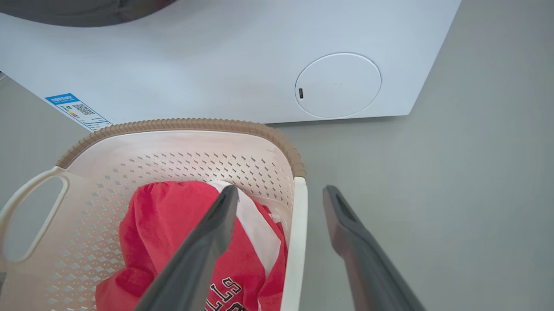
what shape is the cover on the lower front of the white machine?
It's round, like a flat disc.

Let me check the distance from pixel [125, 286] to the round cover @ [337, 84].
roughly 36.1 cm

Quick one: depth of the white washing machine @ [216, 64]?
roughly 28.7 cm

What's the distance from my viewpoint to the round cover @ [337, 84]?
roughly 30.1 cm

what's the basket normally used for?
Holding or carrying laundry

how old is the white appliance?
Can't tell from the photo

